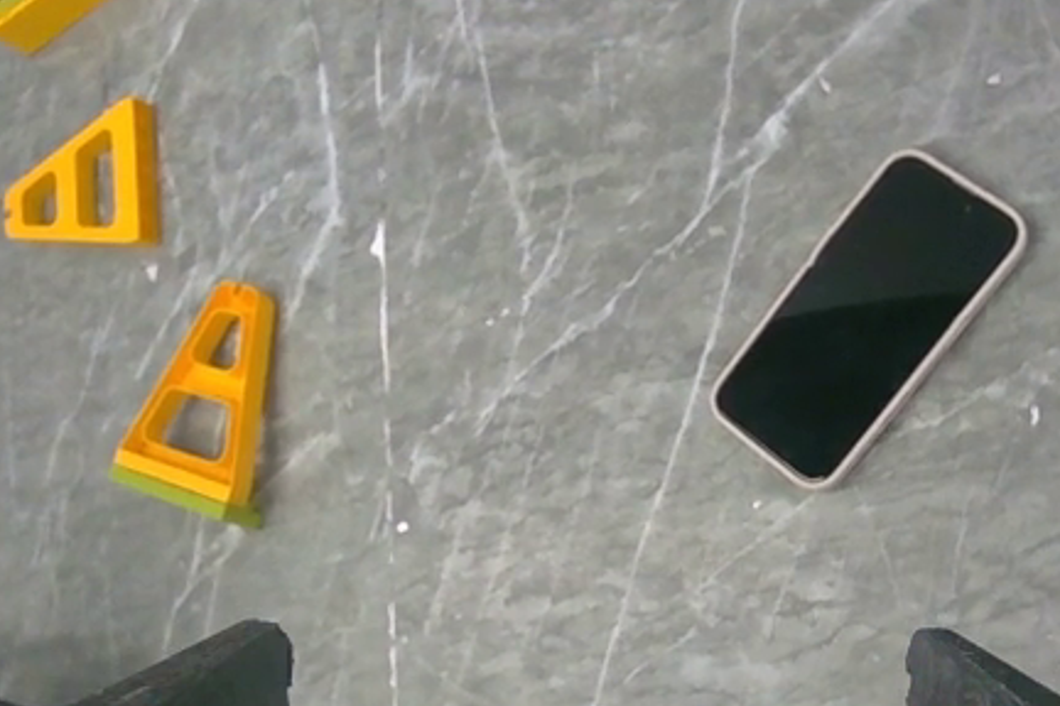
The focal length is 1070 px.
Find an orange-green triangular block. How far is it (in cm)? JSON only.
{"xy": [175, 474], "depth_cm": 61.6}
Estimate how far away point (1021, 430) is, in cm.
46.2
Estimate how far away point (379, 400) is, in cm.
60.0
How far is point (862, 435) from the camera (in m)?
0.478
